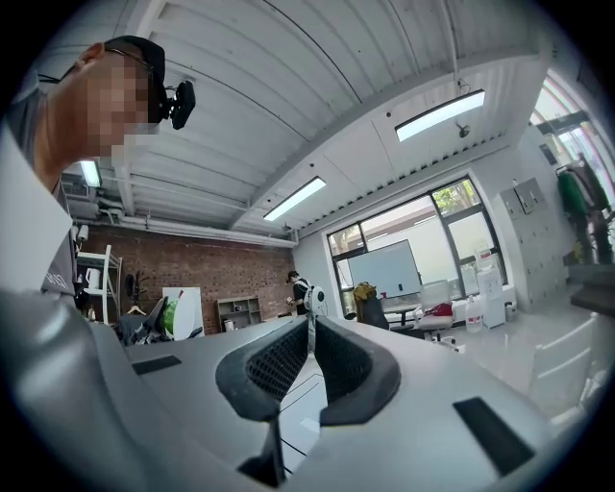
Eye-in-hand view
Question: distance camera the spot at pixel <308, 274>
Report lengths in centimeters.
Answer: 373.4 centimeters

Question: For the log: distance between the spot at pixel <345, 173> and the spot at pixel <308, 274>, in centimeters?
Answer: 255.8 centimeters

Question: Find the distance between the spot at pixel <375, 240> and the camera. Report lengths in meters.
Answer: 3.044 meters

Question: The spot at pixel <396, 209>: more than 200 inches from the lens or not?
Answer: No

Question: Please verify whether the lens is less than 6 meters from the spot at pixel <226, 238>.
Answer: Yes

